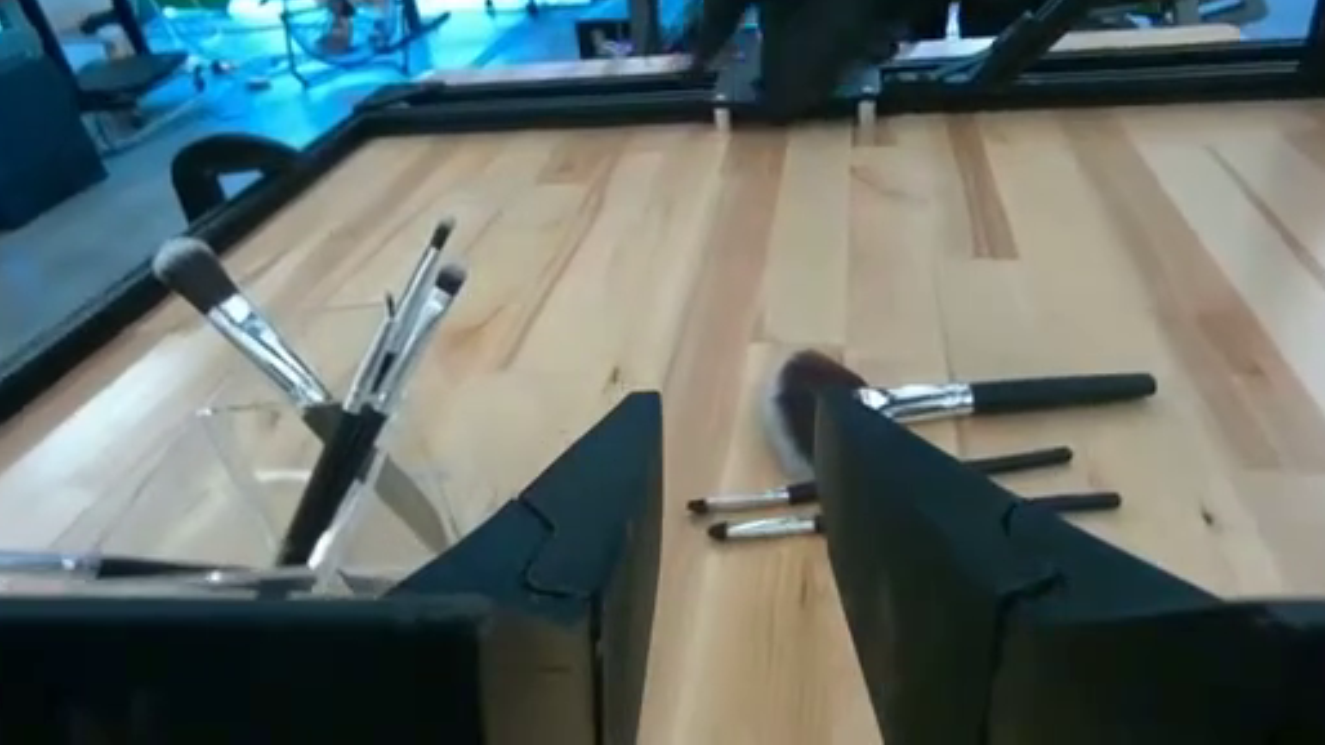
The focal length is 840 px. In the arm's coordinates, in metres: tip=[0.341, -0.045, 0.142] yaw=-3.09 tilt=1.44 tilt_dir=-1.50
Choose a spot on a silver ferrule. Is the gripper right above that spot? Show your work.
Silver ferrule: pixel (949, 398)
Going straight down, the gripper lands: below the image
Gap right in the image ≈ 0.084 m
Gap up in the image ≈ 0.195 m
Image right, in the arm's axes = (cos(yaw), sin(yaw)) = (cos(-3.09), sin(-3.09)) = (-0.999, -0.052)
Image up, in the arm's axes = (-sin(yaw), cos(yaw)) = (0.052, -0.999)
Move = gap right × image right + gap up × image up = 0.084 × (-0.999, -0.052) + 0.195 × (0.052, -0.999) = (-0.074, -0.199) m
Goal = tip + move = (0.341, -0.045) + (-0.074, -0.199) = (0.267, -0.244) m
Length of the move = √((-0.074)² + (-0.199)²) = 0.212 m
Lined up (within 0.02 m)? 0.212 ≥ 0.02, so no
